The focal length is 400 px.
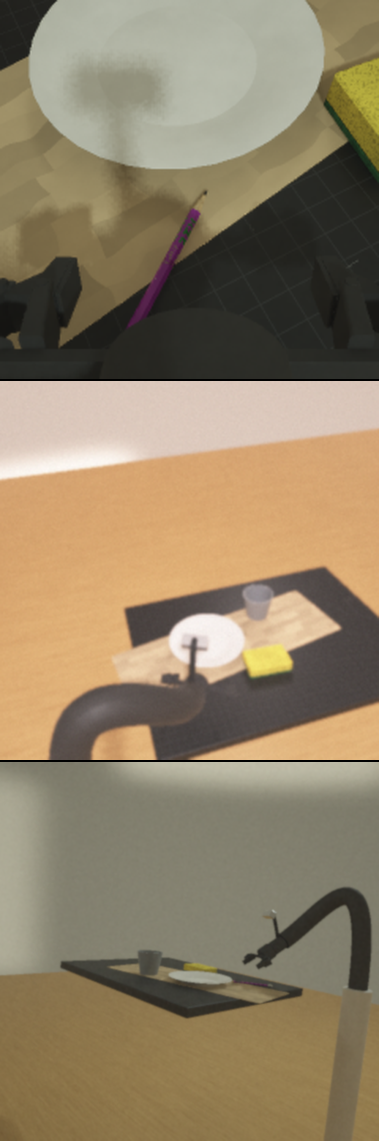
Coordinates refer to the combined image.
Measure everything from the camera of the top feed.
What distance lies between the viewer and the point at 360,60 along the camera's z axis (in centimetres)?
30.8

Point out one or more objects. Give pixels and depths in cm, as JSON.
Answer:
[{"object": "plate", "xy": [175, 59], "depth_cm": 31.1}, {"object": "pencil", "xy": [155, 286], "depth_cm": 22.4}]

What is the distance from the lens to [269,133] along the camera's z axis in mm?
256

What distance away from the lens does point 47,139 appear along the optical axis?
286 millimetres

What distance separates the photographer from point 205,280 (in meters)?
0.232

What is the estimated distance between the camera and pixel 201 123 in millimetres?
280

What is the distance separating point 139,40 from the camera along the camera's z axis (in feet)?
1.058

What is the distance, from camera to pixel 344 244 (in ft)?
0.785
